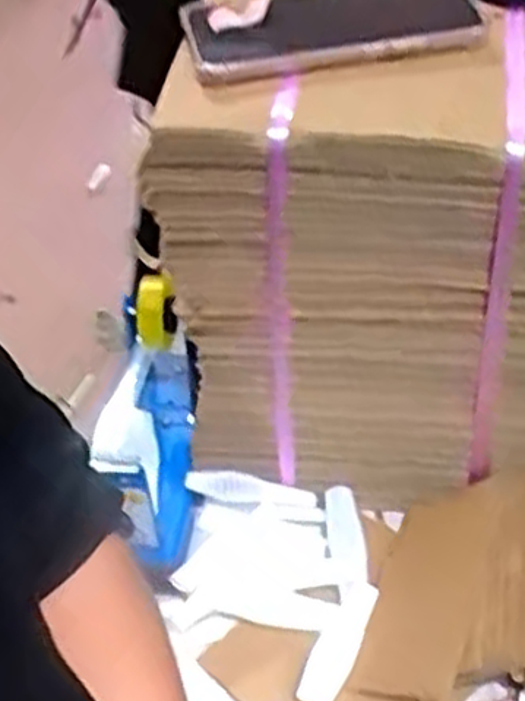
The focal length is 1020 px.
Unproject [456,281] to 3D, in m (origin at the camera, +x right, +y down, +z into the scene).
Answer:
(0.117, -0.041, 0.613)

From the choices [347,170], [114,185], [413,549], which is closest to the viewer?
[347,170]

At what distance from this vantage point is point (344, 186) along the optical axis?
564mm

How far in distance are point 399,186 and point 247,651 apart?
313mm

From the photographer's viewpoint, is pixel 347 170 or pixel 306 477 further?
pixel 306 477

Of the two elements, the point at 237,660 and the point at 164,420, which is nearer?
the point at 237,660

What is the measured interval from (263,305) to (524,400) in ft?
0.654

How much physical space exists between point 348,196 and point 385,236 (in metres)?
0.041

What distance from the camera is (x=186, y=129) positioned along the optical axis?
1.844 ft

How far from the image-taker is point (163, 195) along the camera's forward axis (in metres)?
0.598

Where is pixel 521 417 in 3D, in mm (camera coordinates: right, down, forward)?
(178, 46, 689)

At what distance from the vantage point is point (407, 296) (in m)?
0.631

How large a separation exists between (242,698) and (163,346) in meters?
0.248

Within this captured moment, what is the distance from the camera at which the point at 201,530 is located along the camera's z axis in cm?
72.1

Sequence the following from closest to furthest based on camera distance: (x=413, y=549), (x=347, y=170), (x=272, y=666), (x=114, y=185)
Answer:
(x=347, y=170) < (x=272, y=666) < (x=413, y=549) < (x=114, y=185)

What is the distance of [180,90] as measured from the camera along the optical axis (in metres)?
0.578

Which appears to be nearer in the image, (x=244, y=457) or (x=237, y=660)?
(x=237, y=660)

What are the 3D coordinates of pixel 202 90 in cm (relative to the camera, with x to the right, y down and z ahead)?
(-3.1, -13.8, 57.0)

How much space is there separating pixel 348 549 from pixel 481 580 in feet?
0.316

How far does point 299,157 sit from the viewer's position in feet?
1.828

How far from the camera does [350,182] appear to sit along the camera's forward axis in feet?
1.839

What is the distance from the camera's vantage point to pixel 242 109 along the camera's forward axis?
56.1 cm

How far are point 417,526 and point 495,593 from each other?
98 millimetres
